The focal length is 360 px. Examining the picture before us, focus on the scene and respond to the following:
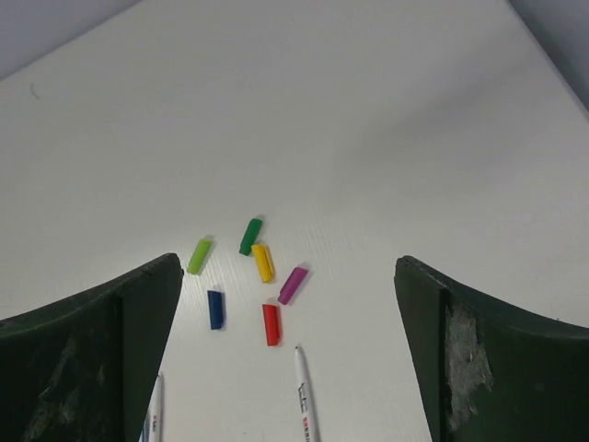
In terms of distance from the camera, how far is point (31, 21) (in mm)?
519

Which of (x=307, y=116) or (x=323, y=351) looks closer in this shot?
(x=323, y=351)

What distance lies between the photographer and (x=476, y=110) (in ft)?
1.207

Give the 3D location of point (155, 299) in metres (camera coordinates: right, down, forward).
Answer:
(-0.049, 0.027, 0.121)

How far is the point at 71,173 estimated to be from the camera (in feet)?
1.614

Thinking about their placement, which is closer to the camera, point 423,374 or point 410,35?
point 423,374

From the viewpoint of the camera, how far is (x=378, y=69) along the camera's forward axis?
16.05 inches

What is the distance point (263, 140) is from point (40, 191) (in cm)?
33.2

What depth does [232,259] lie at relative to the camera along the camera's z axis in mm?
399

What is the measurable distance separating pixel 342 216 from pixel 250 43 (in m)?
0.263

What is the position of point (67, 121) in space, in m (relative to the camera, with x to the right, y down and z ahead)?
(-0.339, -0.141, 0.518)

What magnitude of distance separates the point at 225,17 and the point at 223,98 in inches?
4.89

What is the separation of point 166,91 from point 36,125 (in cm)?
22.2

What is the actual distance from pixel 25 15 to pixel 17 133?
0.167 metres

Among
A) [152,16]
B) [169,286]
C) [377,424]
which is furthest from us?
[152,16]

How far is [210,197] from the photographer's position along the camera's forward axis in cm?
42.5

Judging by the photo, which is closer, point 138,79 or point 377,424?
point 377,424

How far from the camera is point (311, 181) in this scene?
15.59 inches

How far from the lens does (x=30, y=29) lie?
1.735 ft

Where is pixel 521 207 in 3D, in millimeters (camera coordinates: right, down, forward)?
(205, -10, 335)

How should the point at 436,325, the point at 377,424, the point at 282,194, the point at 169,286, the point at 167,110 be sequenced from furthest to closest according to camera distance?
the point at 167,110 → the point at 282,194 → the point at 377,424 → the point at 169,286 → the point at 436,325

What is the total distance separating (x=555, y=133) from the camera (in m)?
0.343

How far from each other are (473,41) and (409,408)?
0.376m
